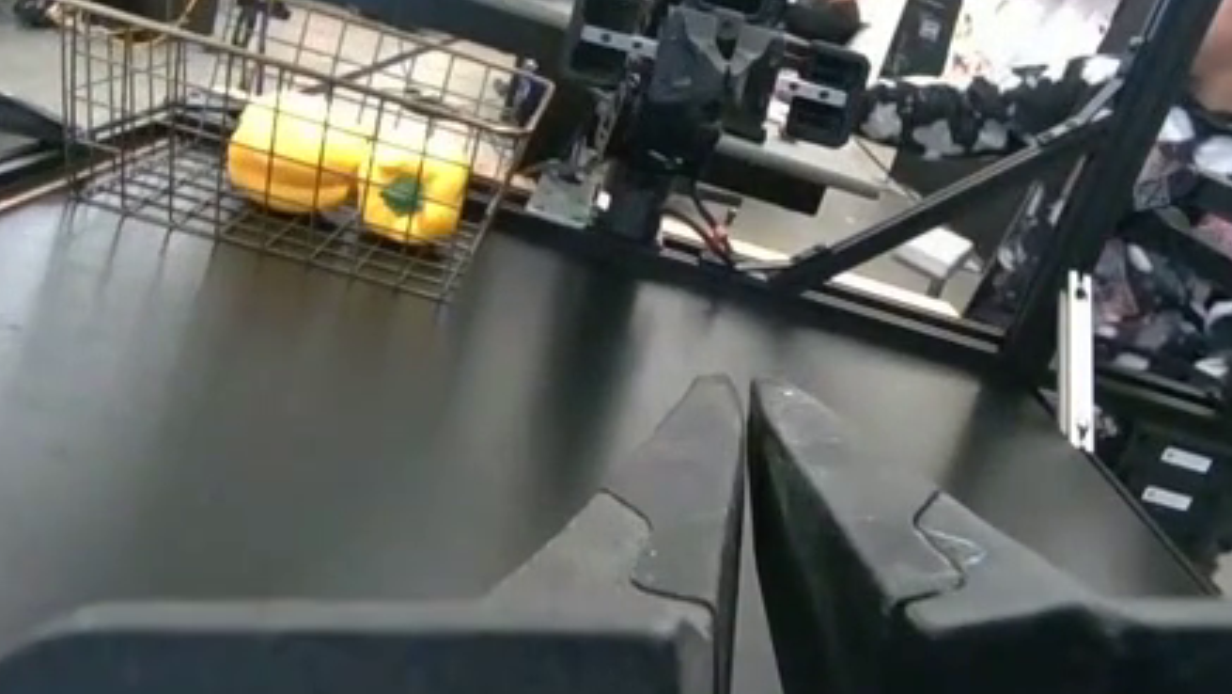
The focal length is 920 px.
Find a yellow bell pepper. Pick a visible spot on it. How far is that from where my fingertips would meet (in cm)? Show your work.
Where the fingertips would meet: at (747, 415), depth ≈ 11.0 cm
Yellow bell pepper: at (300, 156), depth ≈ 58.9 cm
Ahead = object depth − fingertip depth = 58.9 − 11.0 = 47.9 cm
Right of the fingertips ≈ -24.4 cm
Down from the fingertips ≈ -8.3 cm
Distance = √(ahead² + right² + down²) = √(47.9² + (-24.4)² + (-8.3)²) = 54.4 cm
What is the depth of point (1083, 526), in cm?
55.4
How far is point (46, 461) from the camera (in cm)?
32.9
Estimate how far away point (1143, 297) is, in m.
0.832
